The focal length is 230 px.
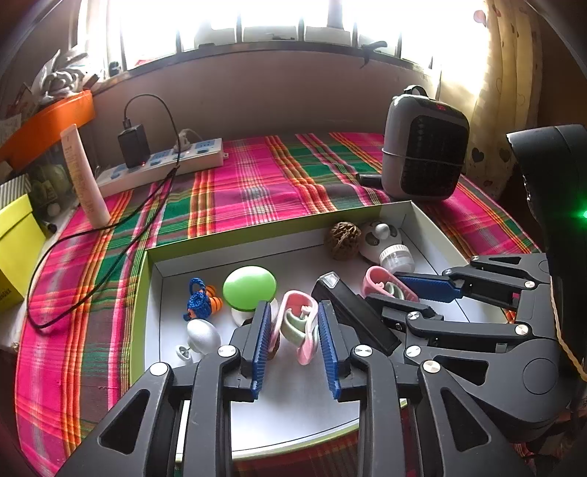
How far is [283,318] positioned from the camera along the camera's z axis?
0.358 ft

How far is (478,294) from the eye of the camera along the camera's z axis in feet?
0.349

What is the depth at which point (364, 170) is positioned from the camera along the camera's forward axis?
1.051ft

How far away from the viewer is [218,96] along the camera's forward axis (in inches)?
16.22

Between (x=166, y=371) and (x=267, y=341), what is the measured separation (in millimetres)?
48

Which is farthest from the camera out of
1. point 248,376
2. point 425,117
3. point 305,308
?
point 425,117

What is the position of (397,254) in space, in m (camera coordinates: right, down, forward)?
(0.079, 0.011, 0.160)

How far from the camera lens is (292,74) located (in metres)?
0.417

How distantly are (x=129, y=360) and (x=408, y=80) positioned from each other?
0.775 metres

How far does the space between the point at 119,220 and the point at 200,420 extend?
0.297 metres

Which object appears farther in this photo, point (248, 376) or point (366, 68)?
point (366, 68)

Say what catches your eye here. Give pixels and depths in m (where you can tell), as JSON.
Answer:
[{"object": "silver egg", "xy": [203, 335], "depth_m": 0.116}, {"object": "pink clip", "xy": [299, 324], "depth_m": 0.108}, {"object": "tube", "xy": [85, 183]}, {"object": "white tray", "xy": [294, 412], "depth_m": 0.103}, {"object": "green dome", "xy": [249, 289], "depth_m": 0.132}, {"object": "blue charm", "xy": [200, 300], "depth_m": 0.139}]

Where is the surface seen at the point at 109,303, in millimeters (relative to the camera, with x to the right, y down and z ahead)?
(-167, 56, 149)

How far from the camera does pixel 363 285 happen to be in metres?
0.159

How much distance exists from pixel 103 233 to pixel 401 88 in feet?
2.391

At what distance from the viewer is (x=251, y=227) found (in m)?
0.167

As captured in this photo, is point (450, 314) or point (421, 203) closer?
point (450, 314)

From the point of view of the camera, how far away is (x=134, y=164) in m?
0.299
